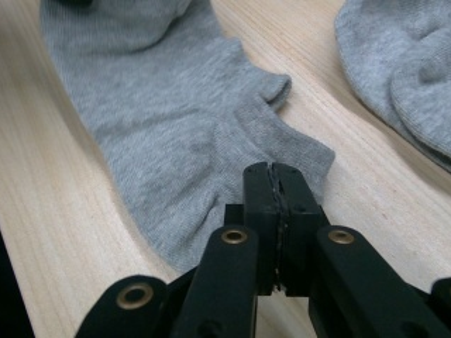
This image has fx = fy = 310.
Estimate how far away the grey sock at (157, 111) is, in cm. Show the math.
Physical size ≈ 7.1 cm
Endpoints: (99, 143), (249, 62)
Apparent size = √((249 − 99)² + (143 − 62)²) = 170 px
Depth = focal length × physical size ÷ apparent size = 310 × 7.1 ÷ 170 = 12.9 cm
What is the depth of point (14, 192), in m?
0.131
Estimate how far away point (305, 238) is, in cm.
7.2
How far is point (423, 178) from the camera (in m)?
0.114
